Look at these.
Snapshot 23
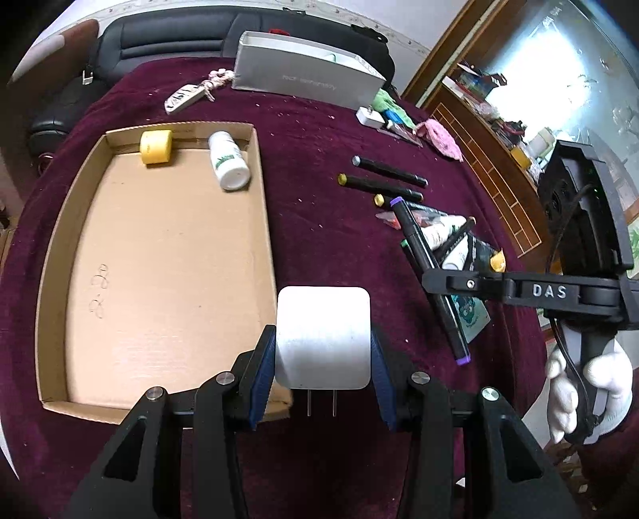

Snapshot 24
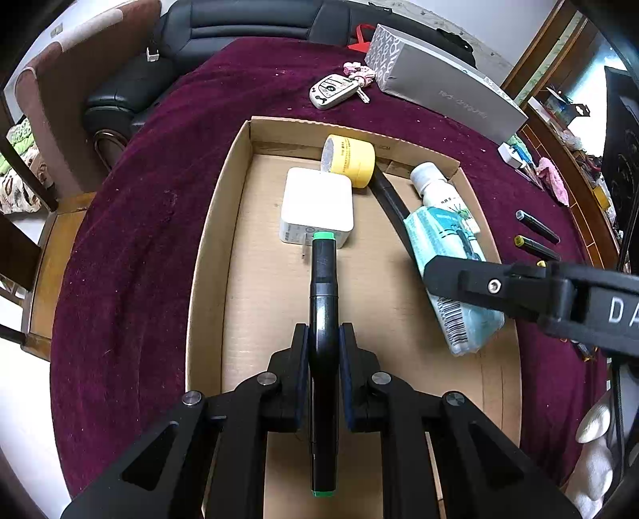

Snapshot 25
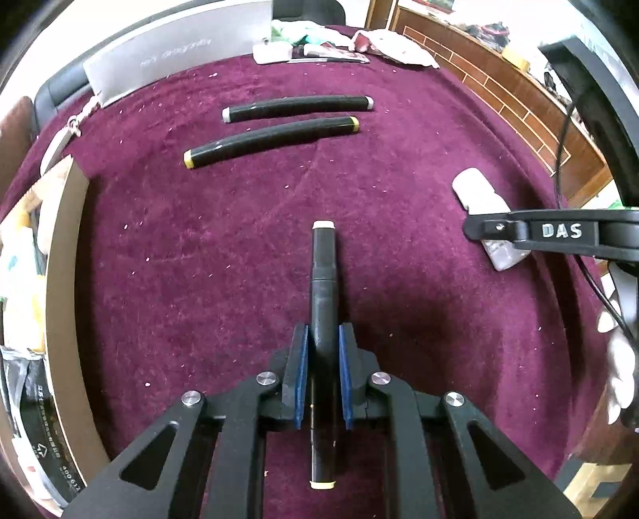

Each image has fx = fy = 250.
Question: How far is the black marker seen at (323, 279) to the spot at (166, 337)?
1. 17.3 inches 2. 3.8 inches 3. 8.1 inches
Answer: 2. 3.8 inches

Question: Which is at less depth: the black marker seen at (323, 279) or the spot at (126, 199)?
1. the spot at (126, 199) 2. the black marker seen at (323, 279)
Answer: 2. the black marker seen at (323, 279)

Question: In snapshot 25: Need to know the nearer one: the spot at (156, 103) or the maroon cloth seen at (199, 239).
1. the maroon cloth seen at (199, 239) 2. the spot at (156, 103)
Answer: 1. the maroon cloth seen at (199, 239)

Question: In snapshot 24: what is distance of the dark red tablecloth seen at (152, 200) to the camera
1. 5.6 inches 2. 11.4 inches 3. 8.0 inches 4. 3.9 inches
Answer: 1. 5.6 inches

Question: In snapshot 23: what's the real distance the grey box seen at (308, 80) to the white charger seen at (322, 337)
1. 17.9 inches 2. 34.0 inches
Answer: 1. 17.9 inches

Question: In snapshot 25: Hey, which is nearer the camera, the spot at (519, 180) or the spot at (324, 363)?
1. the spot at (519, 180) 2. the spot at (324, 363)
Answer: 2. the spot at (324, 363)

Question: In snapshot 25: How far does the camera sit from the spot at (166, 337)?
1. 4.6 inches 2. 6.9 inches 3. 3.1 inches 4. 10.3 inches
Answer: 1. 4.6 inches

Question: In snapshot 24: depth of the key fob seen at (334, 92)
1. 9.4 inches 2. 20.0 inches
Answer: 1. 9.4 inches

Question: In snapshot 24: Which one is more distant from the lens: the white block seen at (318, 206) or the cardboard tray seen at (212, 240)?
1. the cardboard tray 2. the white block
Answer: 2. the white block

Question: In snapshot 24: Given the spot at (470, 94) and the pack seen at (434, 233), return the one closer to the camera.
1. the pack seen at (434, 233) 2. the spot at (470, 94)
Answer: 1. the pack seen at (434, 233)

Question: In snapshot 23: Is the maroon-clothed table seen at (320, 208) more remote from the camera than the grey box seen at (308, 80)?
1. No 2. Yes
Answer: 1. No

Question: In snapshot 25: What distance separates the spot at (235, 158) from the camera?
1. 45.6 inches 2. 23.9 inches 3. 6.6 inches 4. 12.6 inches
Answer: 3. 6.6 inches

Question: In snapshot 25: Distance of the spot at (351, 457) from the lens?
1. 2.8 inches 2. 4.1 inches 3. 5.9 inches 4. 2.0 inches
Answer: 2. 4.1 inches

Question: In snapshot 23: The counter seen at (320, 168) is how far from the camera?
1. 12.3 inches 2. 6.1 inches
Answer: 1. 12.3 inches

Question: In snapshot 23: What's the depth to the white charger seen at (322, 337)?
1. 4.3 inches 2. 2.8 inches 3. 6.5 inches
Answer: 1. 4.3 inches

